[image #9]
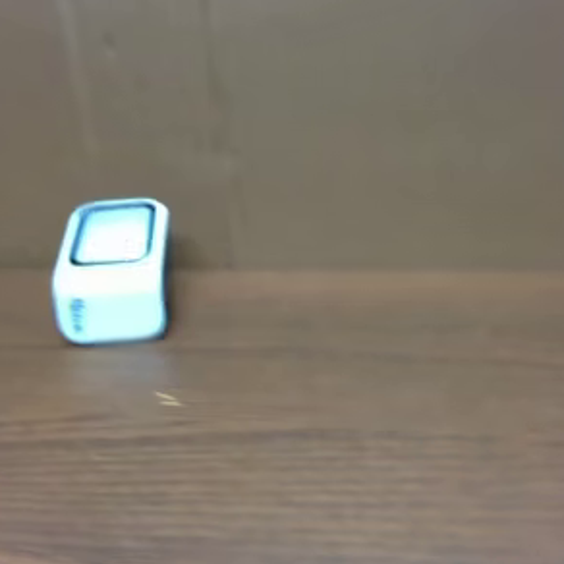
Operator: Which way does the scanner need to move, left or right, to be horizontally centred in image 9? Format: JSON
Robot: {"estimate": "right"}
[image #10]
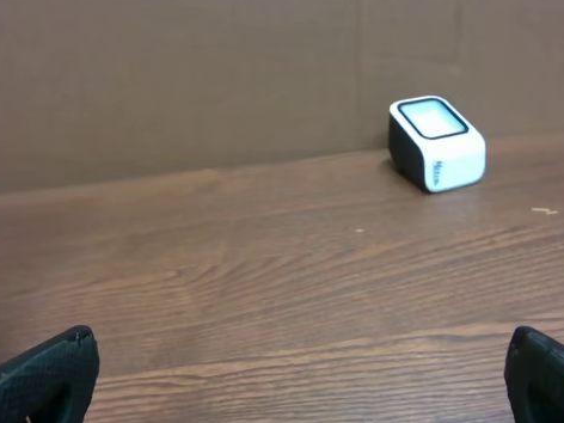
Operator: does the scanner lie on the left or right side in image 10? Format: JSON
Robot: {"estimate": "right"}
